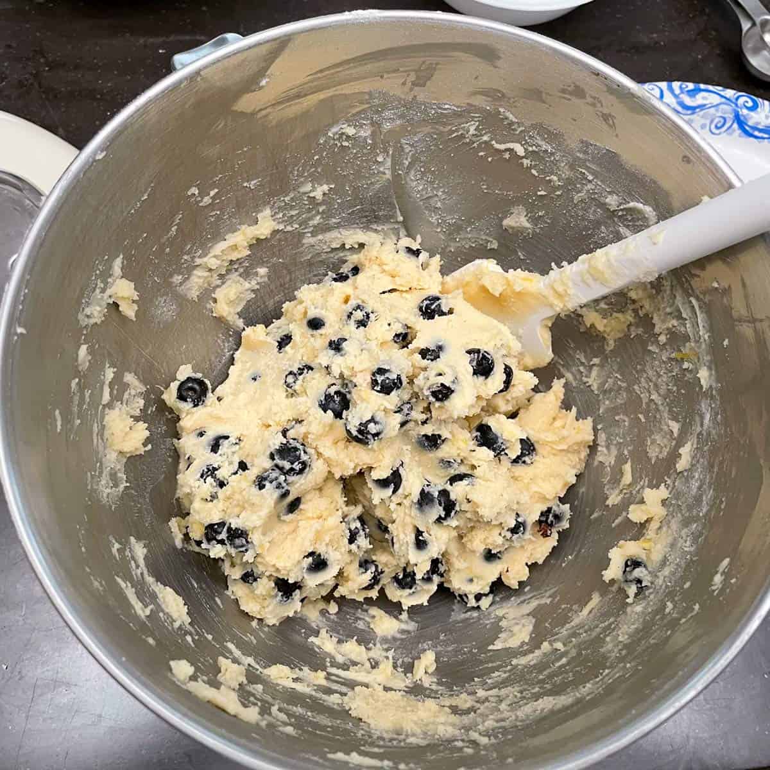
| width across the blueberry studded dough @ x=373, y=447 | 16.5 cm. |
